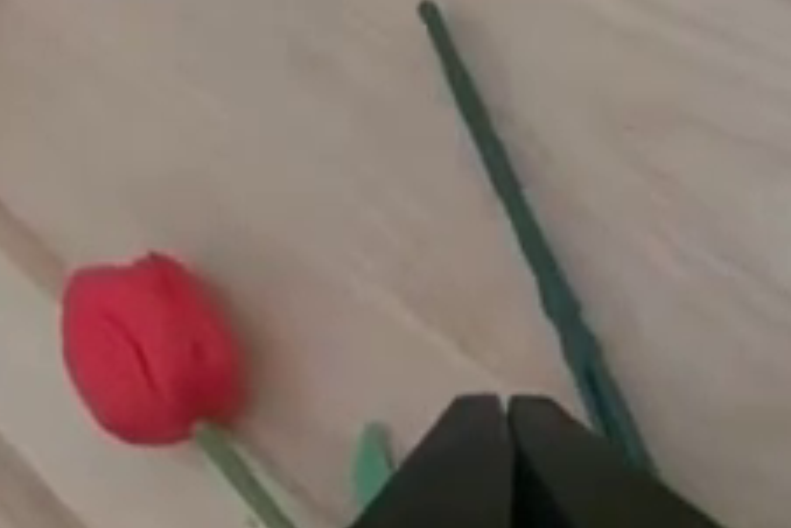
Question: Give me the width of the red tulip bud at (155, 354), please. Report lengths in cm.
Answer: 3.6 cm

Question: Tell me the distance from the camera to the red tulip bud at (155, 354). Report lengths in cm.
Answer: 24.2 cm

